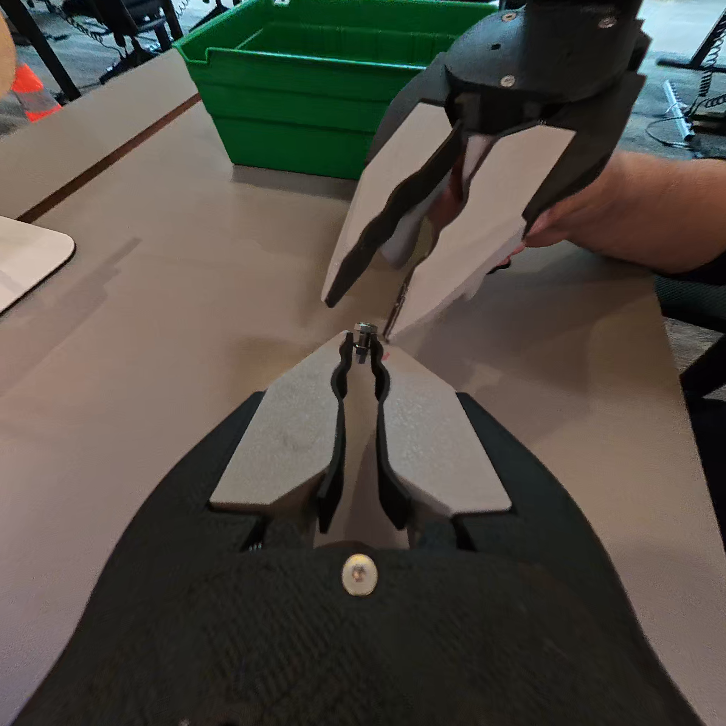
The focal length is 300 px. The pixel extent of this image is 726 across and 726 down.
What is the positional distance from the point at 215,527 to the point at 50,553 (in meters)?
0.183

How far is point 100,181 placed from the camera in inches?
13.45

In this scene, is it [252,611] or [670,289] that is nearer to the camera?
[252,611]

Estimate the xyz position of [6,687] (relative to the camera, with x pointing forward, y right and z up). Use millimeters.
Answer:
(135, -158, -144)

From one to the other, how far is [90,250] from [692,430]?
49.7 centimetres

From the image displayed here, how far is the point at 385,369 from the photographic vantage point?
0.106 metres

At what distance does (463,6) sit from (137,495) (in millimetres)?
564

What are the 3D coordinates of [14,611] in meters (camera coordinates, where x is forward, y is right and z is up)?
(0.149, -0.170, -0.121)

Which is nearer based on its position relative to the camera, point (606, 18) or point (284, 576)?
point (284, 576)

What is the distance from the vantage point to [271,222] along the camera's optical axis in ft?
1.004

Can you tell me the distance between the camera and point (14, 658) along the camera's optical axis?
14.0 cm

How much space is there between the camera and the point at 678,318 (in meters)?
0.345

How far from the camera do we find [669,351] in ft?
0.750

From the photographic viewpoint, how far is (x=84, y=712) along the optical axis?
37 millimetres

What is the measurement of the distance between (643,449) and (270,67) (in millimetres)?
409

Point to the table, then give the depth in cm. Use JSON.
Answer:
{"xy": [165, 251], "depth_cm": 28.3}

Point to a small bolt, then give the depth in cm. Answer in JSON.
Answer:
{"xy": [363, 338], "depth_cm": 14.1}

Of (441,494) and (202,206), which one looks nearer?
(441,494)

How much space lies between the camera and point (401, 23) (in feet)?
1.201
